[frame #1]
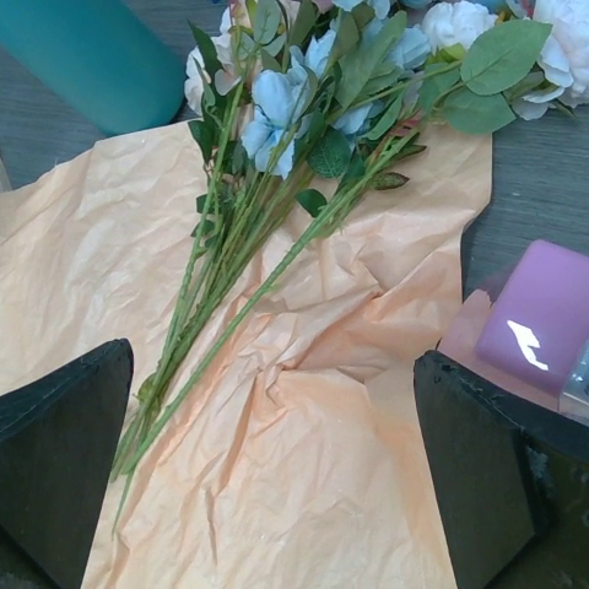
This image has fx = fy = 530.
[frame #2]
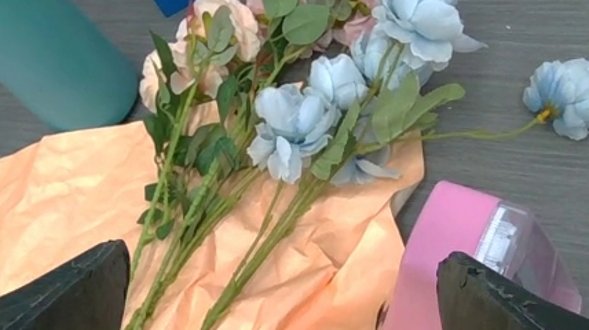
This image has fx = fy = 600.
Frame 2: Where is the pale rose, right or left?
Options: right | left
left
